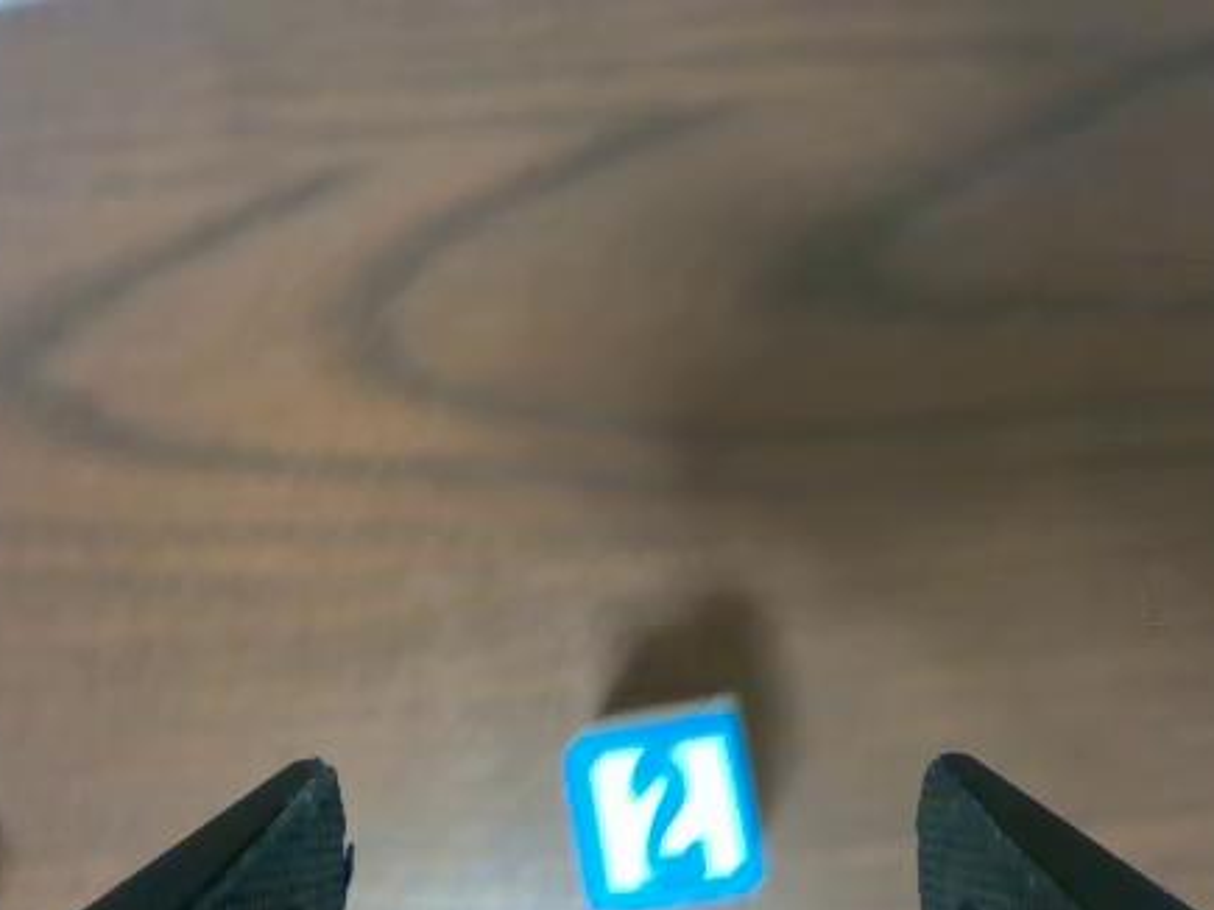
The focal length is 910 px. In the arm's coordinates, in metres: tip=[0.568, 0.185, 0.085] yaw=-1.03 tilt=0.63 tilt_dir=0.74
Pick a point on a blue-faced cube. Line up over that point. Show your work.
Blue-faced cube: at (662, 796)
Where the gripper would land: (668, 773)
Gap right in the image ~ -0.001 m
Gap up in the image ~ -0.004 m
Image right, in the arm's axes = (cos(yaw), sin(yaw)) = (cos(-1.03), sin(-1.03)) = (0.515, -0.857)
Image up, in the arm's axes = (-sin(yaw), cos(yaw)) = (0.857, 0.515)
Move = gap right * image right + gap up * image up = -0.001 * (0.515, -0.857) + (-0.004) * (0.857, 0.515) = (-0.004, -0.001) m
Target = tip + move = (0.568, 0.185) + (-0.004, -0.001) = (0.564, 0.184) m
Distance to move = sqrt((-0.004)**2 + (-0.001)**2) = 0.004 m
Lined up before moving (within 0.02 m)? 0.004 < 0.02, so yes
